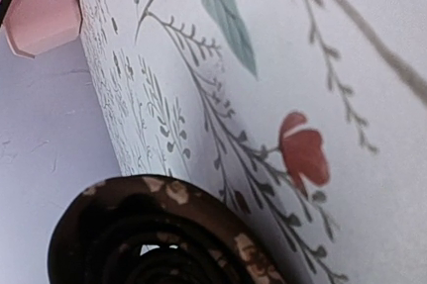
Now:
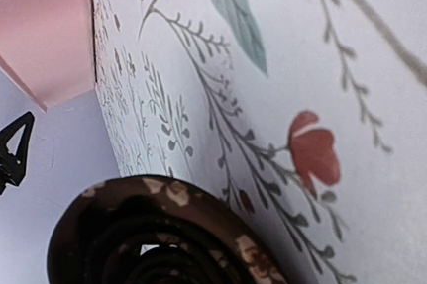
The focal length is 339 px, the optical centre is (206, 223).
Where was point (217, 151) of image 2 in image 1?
[213, 153]
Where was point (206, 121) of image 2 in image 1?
[202, 123]
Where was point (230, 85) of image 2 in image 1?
[222, 87]
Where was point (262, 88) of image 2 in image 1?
[252, 90]
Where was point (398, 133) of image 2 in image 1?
[383, 132]
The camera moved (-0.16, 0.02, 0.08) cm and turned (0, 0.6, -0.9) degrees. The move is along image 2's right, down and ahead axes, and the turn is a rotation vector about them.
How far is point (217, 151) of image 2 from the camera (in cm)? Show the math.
Match in image 1: (213, 153)
Lens distortion: small
Corrected for the turn = (213, 153) rotated by (0, -0.6, 0.9) degrees = (211, 153)
Parallax in x = 211 - 217 = -6 px, too small to triangulate
Depth by eye ≈ 7.9 cm
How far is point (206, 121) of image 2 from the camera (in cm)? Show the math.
Match in image 1: (202, 123)
Lens distortion: small
Corrected for the turn = (202, 123) rotated by (0, -0.6, 0.9) degrees = (200, 123)
Parallax in x = 200 - 206 = -6 px, too small to triangulate
Depth by eye ≈ 7.8 cm
